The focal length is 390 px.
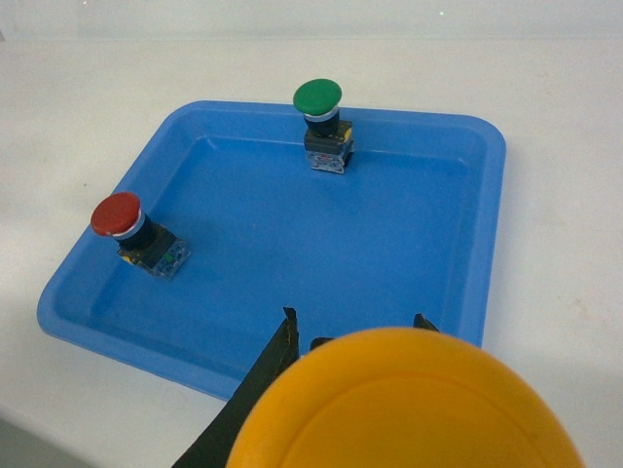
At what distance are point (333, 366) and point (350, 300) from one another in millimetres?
215

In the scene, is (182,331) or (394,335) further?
(182,331)

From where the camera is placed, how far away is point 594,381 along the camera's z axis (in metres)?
0.226

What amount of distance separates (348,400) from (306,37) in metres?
0.519

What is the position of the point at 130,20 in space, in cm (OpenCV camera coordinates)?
(-28.8, -34.1, 59.4)

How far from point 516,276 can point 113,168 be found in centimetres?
41.2

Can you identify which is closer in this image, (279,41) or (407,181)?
(407,181)

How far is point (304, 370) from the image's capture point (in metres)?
0.070

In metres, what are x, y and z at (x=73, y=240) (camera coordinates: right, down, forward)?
(-0.242, -0.003, 0.382)

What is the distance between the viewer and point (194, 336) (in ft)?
0.963

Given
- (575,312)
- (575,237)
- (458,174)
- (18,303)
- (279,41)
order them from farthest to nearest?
(279,41) → (18,303) → (458,174) → (575,237) → (575,312)

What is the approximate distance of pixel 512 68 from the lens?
0.383 m

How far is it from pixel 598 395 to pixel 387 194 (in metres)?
0.194

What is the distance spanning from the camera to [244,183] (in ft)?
1.209

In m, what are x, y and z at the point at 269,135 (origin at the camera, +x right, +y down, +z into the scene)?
(-0.049, -0.107, 0.388)

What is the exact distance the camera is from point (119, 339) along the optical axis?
10.80 inches

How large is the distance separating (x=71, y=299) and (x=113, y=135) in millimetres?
234

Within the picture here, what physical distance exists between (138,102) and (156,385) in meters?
0.368

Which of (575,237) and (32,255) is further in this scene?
(32,255)

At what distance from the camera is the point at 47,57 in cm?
62.3

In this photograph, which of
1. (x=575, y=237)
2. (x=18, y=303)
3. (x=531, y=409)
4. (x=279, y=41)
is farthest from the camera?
(x=279, y=41)

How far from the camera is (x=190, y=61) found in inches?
20.49

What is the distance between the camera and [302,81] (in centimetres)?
44.2
